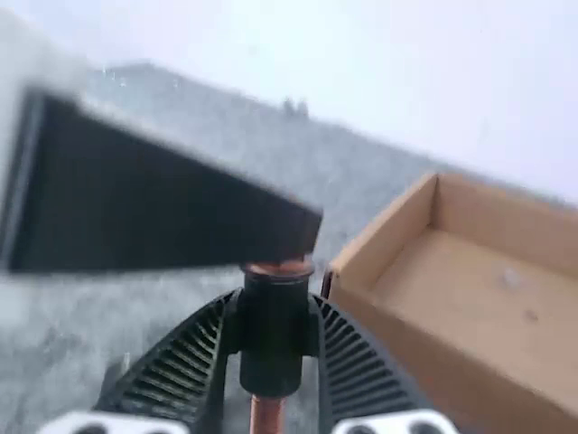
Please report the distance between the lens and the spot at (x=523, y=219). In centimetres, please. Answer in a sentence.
From where the picture was taken, the spot at (x=523, y=219) is about 28.3 centimetres away.
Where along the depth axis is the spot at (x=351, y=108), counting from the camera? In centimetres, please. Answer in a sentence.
In camera coordinates, the spot at (x=351, y=108) has a depth of 45.7 centimetres.
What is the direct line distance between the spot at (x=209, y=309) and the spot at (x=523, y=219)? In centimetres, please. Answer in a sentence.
The distance separating the spot at (x=209, y=309) and the spot at (x=523, y=219) is roughly 25.2 centimetres.
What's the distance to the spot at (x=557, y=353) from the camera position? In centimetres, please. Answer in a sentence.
The spot at (x=557, y=353) has a depth from the camera of 21.8 centimetres.
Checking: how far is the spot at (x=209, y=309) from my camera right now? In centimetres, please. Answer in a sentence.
From the look of it, the spot at (x=209, y=309) is 10.8 centimetres from the camera.
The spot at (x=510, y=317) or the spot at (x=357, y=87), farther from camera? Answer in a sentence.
For the spot at (x=510, y=317) versus the spot at (x=357, y=87), the deeper object is the spot at (x=357, y=87).
